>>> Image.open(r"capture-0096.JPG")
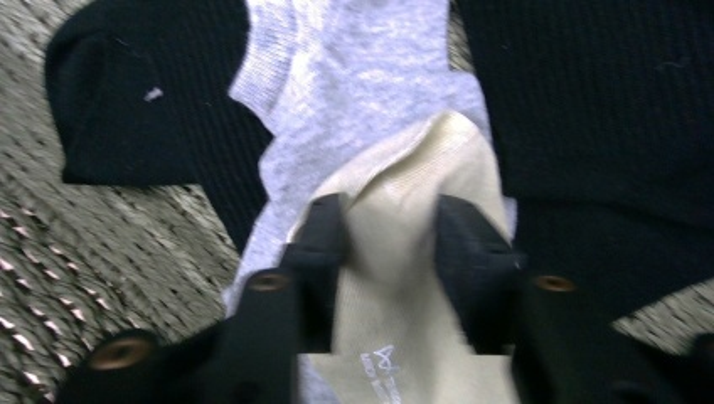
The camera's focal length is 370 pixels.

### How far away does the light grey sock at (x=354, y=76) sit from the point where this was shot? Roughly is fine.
Roughly 12 cm.

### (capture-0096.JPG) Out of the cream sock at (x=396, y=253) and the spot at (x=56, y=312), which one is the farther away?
It's the spot at (x=56, y=312).

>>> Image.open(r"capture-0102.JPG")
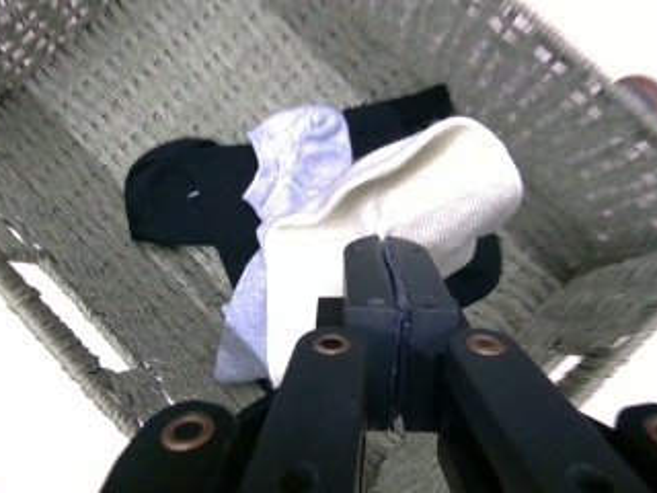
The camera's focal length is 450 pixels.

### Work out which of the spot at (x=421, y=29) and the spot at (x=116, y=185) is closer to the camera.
That would be the spot at (x=421, y=29).

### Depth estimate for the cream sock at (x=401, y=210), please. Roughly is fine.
I'd say 16 cm.

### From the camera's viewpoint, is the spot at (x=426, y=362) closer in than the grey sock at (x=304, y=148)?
yes

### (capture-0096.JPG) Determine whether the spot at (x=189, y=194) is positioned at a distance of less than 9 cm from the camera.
no

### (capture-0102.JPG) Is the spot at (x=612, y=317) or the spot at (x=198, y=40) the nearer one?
The nearer one is the spot at (x=612, y=317).

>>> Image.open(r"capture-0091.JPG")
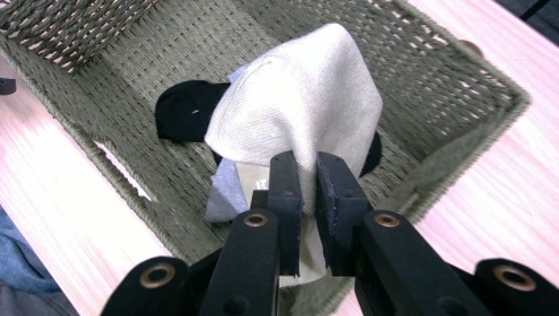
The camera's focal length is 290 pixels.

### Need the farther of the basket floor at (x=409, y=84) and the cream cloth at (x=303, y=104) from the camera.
The more distant is the basket floor.

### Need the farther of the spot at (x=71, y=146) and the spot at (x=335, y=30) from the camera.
The spot at (x=71, y=146) is deeper.

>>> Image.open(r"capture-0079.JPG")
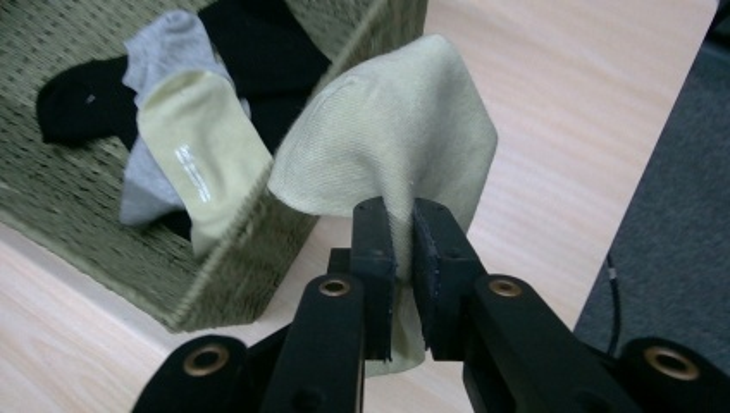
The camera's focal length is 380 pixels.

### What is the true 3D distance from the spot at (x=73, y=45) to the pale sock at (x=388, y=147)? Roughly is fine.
~38 cm

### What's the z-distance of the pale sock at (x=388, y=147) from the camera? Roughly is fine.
I'd say 10 cm.

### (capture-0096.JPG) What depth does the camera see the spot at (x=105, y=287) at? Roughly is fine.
Somewhere near 16 cm.

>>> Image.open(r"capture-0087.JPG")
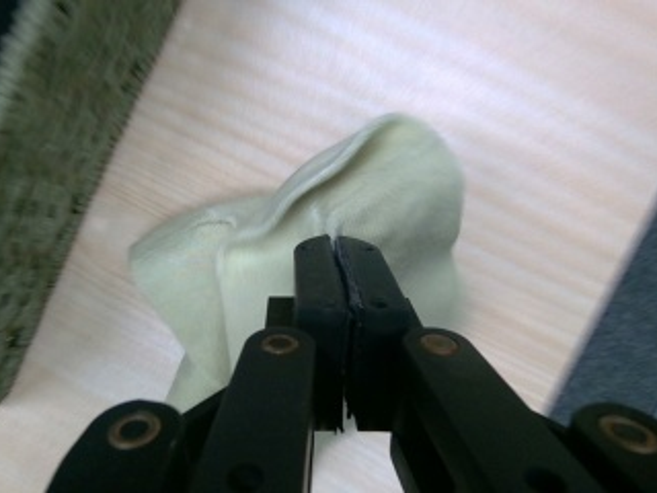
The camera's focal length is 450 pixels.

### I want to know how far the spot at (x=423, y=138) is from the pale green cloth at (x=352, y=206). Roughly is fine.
I get 4 cm.

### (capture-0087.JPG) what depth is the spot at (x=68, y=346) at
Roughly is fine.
Estimated at 18 cm.

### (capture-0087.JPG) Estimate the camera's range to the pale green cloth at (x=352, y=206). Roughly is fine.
Close to 16 cm.

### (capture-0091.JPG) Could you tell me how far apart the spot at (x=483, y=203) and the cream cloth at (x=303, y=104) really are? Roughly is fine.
They're about 30 cm apart.

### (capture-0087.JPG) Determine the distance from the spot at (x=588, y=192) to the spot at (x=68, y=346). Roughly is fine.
Looks like 22 cm.

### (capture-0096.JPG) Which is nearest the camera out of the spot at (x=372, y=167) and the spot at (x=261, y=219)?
The spot at (x=372, y=167) is nearer the lens.

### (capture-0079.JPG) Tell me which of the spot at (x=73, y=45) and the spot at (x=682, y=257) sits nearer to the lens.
I'd say the spot at (x=73, y=45).

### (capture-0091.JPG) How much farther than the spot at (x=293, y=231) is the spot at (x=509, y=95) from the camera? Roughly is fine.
The gap is 13 cm.

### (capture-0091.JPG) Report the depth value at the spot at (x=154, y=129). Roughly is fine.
Close to 34 cm.

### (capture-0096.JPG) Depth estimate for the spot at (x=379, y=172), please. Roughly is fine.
Its depth is about 9 cm.

